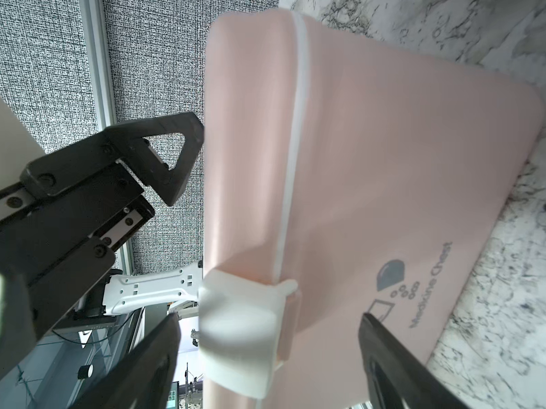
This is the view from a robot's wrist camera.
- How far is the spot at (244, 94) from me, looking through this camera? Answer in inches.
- 2.7 inches
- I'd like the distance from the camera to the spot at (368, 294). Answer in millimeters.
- 115 millimeters
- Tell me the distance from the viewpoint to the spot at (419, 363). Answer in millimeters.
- 69 millimeters
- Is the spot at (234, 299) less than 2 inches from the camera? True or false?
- false
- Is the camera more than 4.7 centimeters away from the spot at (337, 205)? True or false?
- true
